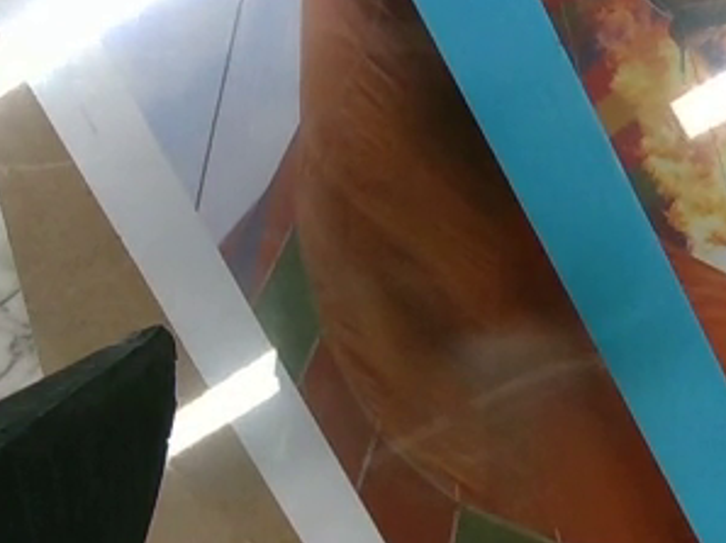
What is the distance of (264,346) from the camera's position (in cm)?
21.0

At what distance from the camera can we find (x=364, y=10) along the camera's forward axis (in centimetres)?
18.6

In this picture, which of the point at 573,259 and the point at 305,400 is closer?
the point at 573,259

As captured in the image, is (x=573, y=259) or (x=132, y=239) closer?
(x=573, y=259)

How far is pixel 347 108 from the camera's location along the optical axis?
7.57 inches

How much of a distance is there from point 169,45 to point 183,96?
0.01 meters

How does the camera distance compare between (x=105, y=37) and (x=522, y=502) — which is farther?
(x=522, y=502)

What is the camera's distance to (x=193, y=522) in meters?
0.22

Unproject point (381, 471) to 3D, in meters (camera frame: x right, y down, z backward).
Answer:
(0.005, 0.044, -0.217)

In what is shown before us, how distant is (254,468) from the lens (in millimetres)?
218

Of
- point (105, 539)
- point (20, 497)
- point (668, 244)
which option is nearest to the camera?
point (20, 497)

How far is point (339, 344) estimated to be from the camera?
208 millimetres

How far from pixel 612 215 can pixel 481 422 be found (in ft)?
0.20

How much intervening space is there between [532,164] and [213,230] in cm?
6.9

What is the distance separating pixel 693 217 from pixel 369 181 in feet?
0.22

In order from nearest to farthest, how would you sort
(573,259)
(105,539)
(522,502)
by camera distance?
1. (105,539)
2. (573,259)
3. (522,502)

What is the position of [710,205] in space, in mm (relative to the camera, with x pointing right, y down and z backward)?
(73, -14, -193)

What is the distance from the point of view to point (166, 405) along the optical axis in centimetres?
15.2

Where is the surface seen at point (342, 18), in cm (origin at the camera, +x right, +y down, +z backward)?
(-0.4, -4.9, -18.7)

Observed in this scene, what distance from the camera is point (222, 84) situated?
193 millimetres

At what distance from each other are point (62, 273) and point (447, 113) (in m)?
0.09

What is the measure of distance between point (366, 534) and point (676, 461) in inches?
2.91

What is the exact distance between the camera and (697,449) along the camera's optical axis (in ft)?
0.61
